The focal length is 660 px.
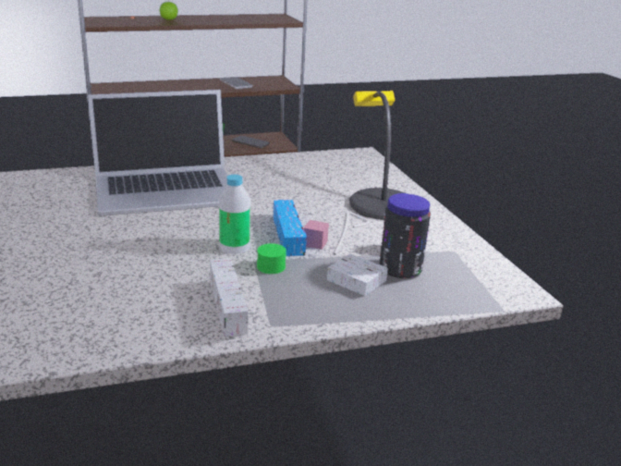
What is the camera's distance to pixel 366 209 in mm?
1462

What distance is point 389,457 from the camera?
1.890 m

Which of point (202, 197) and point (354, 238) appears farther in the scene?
point (202, 197)

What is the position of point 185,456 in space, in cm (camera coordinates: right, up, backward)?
(-35.4, -63.1, -184.1)

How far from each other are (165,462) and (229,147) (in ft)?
4.275

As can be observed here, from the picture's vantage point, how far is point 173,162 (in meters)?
1.623

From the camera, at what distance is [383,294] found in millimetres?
1177

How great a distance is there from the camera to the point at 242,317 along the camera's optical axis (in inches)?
40.48

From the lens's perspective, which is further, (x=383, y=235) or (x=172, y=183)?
(x=172, y=183)

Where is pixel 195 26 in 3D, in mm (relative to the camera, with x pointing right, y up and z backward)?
(-410, 737, -2322)

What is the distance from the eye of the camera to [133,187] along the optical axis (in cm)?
152.3

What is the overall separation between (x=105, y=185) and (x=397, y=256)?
73.3 cm

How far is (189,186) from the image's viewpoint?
60.87 inches

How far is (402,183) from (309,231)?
43.7 cm

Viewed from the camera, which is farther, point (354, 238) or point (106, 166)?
point (106, 166)

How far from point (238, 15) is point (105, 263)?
5.344 ft

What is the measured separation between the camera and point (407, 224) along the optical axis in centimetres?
117.6
